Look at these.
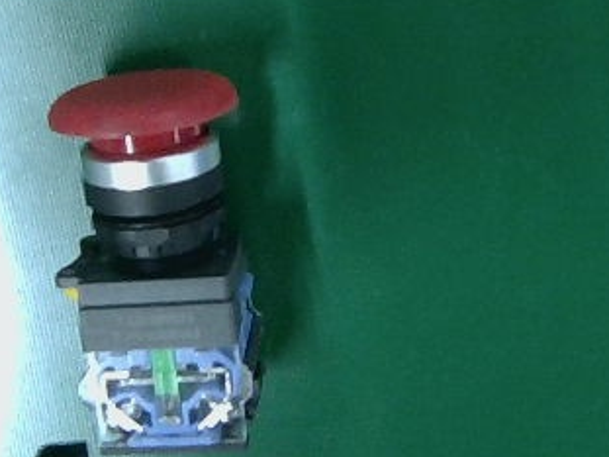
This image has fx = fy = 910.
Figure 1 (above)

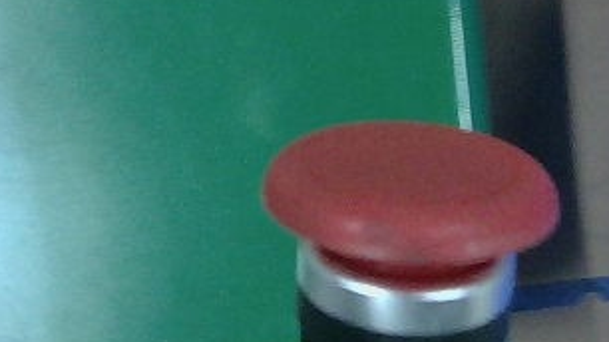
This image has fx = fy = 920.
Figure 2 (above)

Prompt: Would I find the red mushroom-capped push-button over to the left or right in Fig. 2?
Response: right

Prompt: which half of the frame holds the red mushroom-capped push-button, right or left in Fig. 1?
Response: left

